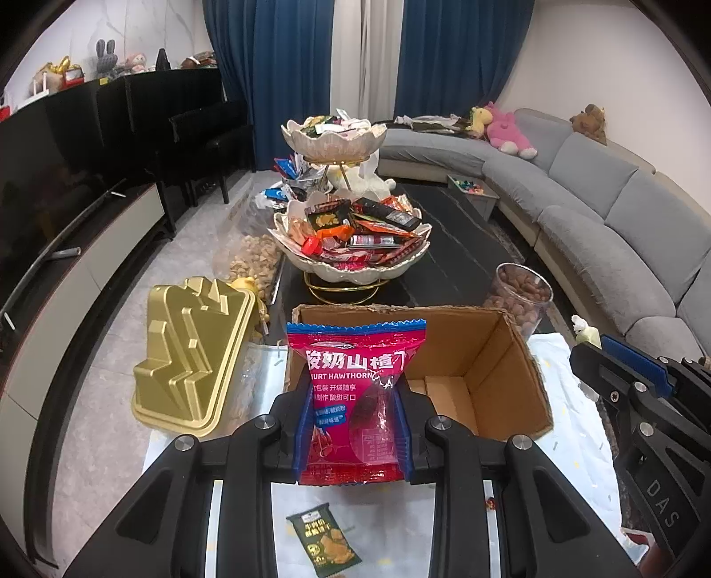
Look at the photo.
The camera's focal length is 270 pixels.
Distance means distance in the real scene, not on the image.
line length the spot at (318, 345) to the spot at (445, 281) - 483 mm
estimated depth of the spot at (318, 345) - 107 mm
more distant: the spot at (445, 281) or the spot at (341, 443) - The spot at (445, 281)
